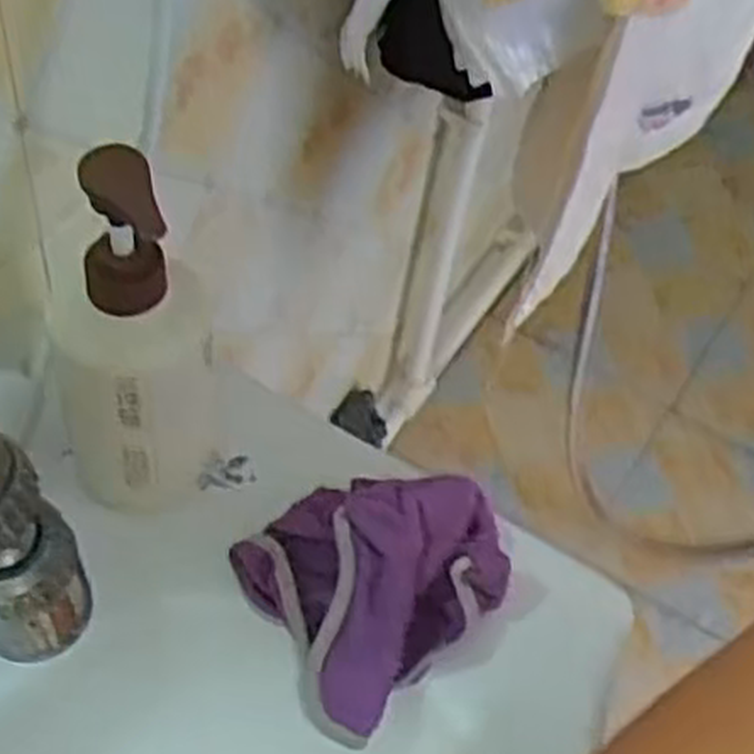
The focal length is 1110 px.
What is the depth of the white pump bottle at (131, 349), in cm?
50.6
